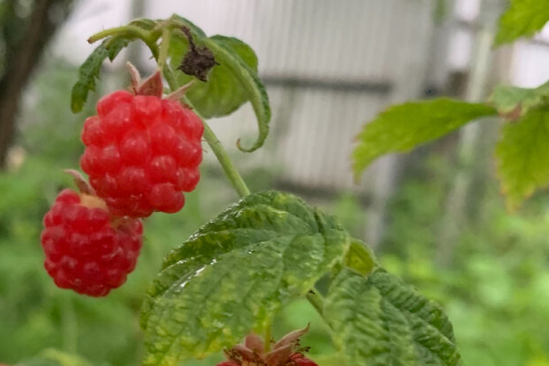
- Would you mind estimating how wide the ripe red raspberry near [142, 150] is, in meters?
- 0.019m
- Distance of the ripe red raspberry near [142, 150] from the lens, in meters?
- 0.194m
